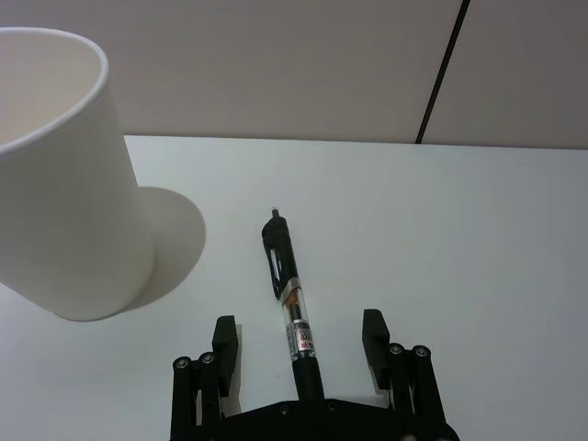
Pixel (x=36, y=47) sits 143 mm from the camera.
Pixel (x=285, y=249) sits 207 mm from the camera.
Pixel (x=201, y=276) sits 209 mm from the camera.
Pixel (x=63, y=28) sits 226 mm from the camera.
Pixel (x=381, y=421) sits 110 mm from the camera.
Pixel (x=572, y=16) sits 207 mm from the camera.
